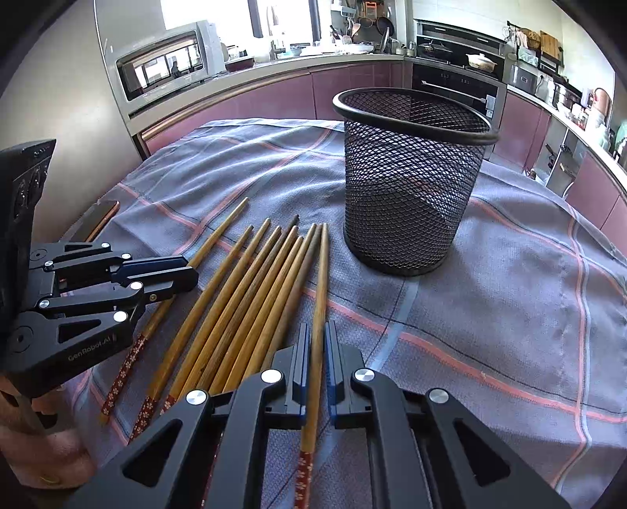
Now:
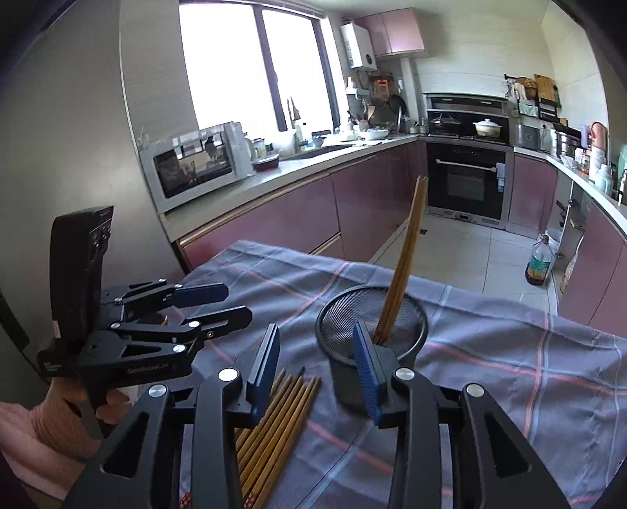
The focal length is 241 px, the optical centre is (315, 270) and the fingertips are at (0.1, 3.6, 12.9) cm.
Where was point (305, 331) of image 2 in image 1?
[294, 179]
